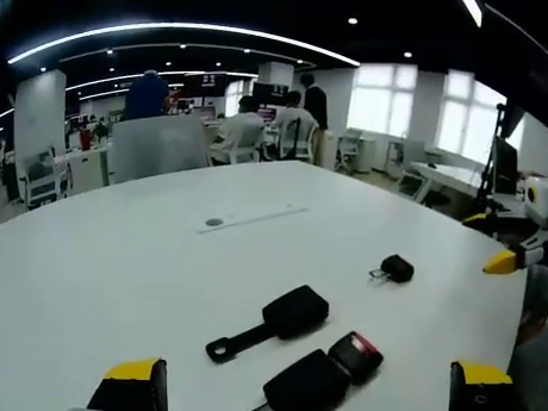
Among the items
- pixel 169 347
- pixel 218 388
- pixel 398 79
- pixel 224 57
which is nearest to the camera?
pixel 218 388

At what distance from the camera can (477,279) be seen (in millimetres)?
369

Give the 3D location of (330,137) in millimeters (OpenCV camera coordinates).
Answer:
(827, -1043, 3650)

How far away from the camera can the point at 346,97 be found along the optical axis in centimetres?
488.8

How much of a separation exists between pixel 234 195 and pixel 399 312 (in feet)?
1.82

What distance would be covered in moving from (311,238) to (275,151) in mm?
2656

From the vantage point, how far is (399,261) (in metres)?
0.38

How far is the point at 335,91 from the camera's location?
511.6cm

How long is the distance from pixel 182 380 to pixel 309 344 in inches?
5.93

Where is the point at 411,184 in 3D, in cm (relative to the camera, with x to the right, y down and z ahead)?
(127.0, -23.5, 210.1)

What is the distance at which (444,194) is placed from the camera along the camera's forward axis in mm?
2173

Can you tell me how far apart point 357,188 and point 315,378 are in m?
0.78

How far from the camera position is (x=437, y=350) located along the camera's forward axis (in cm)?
22.9

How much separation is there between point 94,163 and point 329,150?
311.0cm

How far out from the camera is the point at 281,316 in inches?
10.69

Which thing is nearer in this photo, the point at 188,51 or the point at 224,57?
the point at 188,51

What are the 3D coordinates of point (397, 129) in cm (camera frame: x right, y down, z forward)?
(212.9, -143.0, 396.5)

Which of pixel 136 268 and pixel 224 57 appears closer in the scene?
pixel 136 268

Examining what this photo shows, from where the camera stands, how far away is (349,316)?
0.987 feet

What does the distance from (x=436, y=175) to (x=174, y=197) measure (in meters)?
1.93

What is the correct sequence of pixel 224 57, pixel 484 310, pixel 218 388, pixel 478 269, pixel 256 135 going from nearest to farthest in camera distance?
pixel 218 388 < pixel 484 310 < pixel 478 269 < pixel 256 135 < pixel 224 57

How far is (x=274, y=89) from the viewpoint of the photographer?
3.75m
